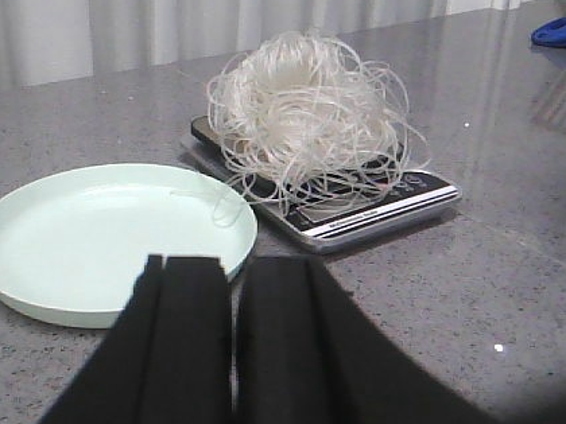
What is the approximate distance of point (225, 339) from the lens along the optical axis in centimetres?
9.2

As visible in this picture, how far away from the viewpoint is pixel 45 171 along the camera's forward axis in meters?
0.543

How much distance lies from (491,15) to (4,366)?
1071 mm

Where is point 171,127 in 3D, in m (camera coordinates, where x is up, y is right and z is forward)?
(0.084, -0.110, 0.645)

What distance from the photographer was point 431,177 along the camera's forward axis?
522mm

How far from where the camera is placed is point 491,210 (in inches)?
20.65

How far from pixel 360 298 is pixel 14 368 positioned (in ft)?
0.657

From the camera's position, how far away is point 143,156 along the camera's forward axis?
57.6 centimetres

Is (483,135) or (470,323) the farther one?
(483,135)

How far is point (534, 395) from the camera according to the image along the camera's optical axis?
0.353 m

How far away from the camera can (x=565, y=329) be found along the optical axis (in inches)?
15.80

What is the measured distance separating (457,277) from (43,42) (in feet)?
1.787

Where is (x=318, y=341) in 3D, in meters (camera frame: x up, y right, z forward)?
(-0.018, 0.005, 0.093)

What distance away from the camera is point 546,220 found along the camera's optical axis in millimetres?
516

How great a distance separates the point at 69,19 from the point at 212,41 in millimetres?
219

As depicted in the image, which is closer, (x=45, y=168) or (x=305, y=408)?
(x=305, y=408)

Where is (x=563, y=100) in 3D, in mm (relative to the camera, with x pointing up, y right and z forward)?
(128, 318, 772)

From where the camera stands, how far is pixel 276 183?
18.25 inches

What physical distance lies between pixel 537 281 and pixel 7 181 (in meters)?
0.399

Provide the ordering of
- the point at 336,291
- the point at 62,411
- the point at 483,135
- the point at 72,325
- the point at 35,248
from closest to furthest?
the point at 62,411
the point at 336,291
the point at 72,325
the point at 35,248
the point at 483,135

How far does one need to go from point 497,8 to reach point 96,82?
80.6 cm

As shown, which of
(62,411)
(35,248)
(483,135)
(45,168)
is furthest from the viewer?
(483,135)

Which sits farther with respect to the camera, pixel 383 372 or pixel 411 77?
pixel 411 77
